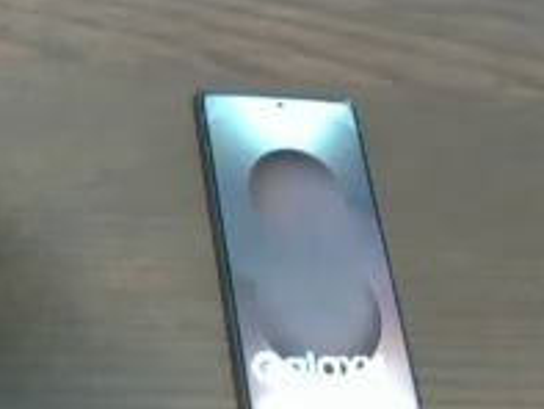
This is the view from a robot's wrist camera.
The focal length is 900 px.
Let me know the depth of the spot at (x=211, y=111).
approximately 15.8 inches
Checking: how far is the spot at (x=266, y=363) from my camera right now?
approximately 14.0 inches
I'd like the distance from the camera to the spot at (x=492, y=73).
approximately 19.8 inches
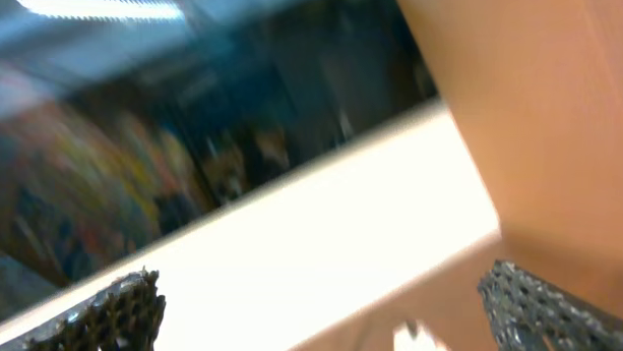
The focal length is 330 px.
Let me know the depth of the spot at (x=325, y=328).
approximately 33.4 inches
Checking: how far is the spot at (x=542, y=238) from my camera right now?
approximately 30.4 inches
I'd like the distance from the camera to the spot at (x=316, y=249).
approximately 33.5 inches
